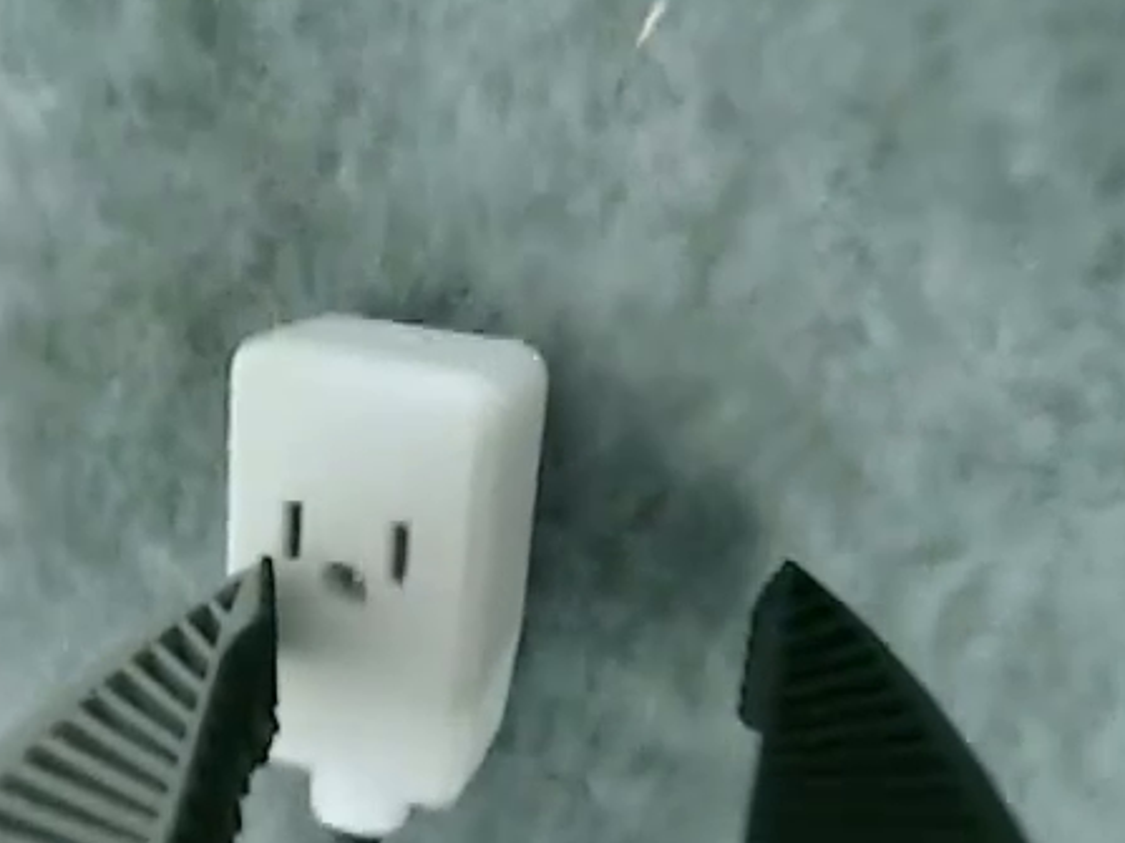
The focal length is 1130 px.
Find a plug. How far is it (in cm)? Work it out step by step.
Location: (383, 439)
Edges: (342, 832), (395, 326)
Size in the image = sqrt((395 - 342)**2 + (832 - 326)**2) = 509 px
True size ~ 5.4 cm
Distance from the camera = focal length * true size / size in the image = 1130 * 5.4 / 509 = 12.0 cm
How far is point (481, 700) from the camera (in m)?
0.118
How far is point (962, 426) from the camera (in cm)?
12.0
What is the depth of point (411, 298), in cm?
13.4
